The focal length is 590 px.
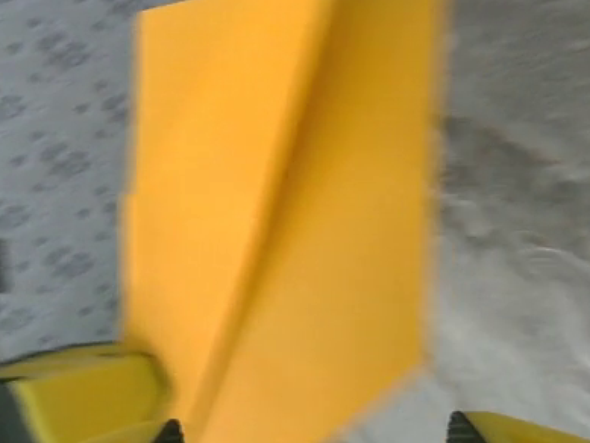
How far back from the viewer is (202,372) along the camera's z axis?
0.167m

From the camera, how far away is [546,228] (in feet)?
0.848

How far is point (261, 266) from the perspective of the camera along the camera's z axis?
157 millimetres

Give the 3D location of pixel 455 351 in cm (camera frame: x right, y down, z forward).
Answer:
(8.7, 7.0, 31.9)

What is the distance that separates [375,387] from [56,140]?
55.7 cm

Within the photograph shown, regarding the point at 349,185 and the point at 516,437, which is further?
the point at 349,185

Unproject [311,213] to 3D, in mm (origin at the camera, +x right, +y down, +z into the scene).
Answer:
(4, -2, 152)

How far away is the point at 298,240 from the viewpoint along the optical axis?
0.504 feet

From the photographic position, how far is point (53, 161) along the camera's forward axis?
62.7 cm

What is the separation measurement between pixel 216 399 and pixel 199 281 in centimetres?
3.4

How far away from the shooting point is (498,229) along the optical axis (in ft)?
0.934

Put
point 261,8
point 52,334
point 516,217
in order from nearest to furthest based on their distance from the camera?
point 261,8
point 516,217
point 52,334

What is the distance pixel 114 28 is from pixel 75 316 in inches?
12.47

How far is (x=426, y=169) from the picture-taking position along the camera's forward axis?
145 mm

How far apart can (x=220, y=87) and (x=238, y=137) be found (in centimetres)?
1.5

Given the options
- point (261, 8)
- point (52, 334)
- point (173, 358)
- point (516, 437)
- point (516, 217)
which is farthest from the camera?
point (52, 334)

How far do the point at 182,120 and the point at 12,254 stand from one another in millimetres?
538

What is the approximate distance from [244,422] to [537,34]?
205 millimetres

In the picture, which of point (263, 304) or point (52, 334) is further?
point (52, 334)

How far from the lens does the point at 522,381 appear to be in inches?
10.83

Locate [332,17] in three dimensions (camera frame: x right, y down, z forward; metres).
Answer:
(0.009, -0.050, 0.144)

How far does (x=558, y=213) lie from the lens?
0.252 meters

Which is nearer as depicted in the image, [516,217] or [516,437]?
[516,437]
